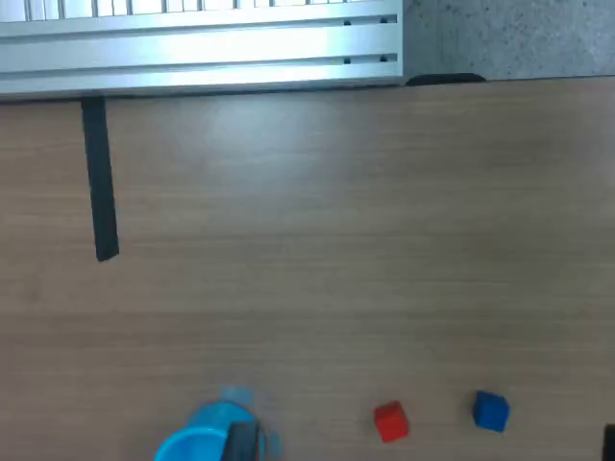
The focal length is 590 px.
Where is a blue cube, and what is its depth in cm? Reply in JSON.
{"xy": [491, 409], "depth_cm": 54.8}
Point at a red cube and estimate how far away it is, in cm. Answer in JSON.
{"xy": [390, 421], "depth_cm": 55.9}
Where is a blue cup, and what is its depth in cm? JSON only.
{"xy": [196, 444], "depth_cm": 60.0}
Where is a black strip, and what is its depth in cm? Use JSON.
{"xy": [99, 182], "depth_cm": 57.7}
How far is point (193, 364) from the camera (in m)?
0.597
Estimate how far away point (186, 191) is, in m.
0.571
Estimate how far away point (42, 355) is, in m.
0.610
